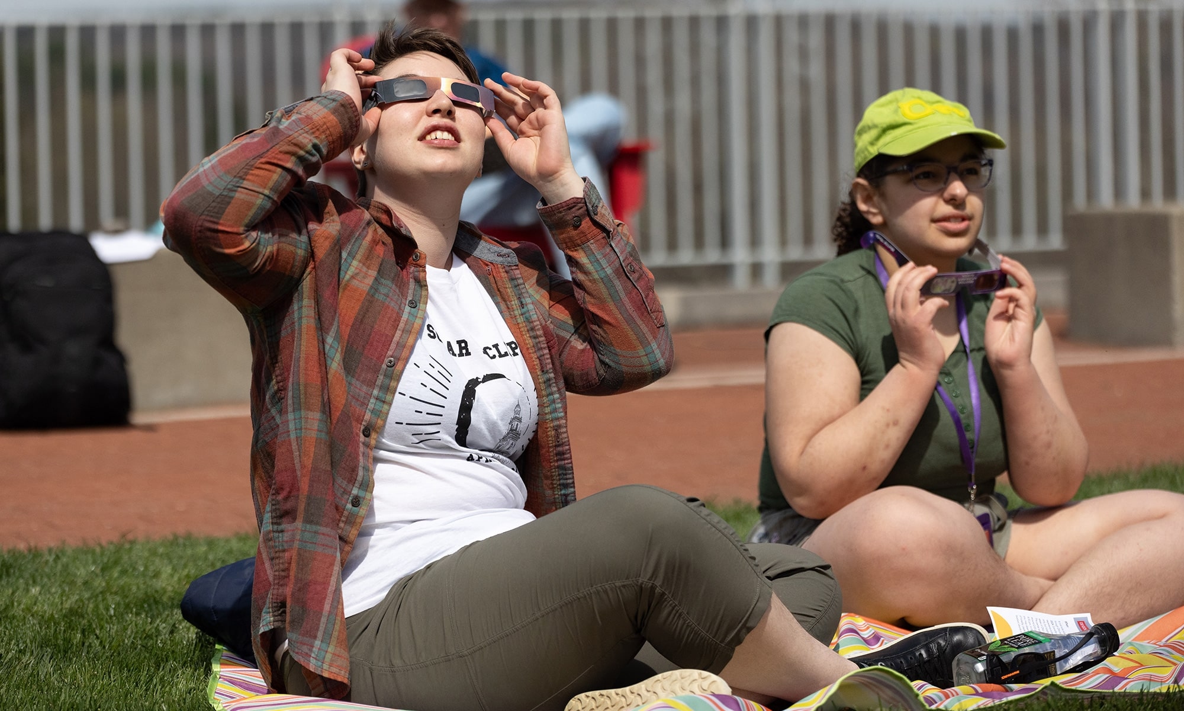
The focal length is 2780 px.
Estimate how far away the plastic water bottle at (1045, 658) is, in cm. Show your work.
Edges: (952, 672), (1119, 638)
Real size ≈ 35.3 cm
Size in the image = sqrt((1119 - 952)^2 + (672 - 638)^2) = 170 px
Distance from the camera = focal length * real size / size in the image = 2780 * 35.3 / 170 = 577.3 cm
